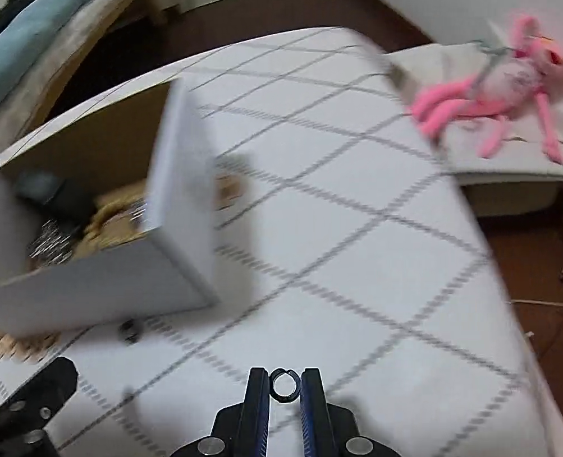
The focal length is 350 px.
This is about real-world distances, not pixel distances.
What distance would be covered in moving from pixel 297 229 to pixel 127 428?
0.475ft

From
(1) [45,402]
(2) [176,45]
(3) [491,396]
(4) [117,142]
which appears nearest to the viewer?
(1) [45,402]

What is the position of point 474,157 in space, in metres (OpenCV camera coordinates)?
(0.316, -0.130, 0.505)

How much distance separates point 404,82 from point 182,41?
146.8 cm

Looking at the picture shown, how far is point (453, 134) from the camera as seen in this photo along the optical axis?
542 mm

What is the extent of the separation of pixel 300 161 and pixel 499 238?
0.586 m

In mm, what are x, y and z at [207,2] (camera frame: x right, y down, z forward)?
(-447, -1447, 1808)

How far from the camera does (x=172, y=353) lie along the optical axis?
167 millimetres

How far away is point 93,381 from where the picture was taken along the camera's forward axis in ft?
0.542

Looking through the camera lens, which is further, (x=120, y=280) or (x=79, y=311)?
(x=79, y=311)

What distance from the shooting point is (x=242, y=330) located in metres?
0.167

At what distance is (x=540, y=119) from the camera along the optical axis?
1.653ft

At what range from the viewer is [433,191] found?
0.629 feet

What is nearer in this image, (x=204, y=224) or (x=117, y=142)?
(x=204, y=224)

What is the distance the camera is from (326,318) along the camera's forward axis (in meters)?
0.162

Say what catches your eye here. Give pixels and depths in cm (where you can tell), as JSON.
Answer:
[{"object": "small dark ring", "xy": [284, 387]}, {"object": "pink plush toy", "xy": [498, 89], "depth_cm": 53.6}]

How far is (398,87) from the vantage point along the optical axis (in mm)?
385

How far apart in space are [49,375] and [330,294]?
0.138 meters
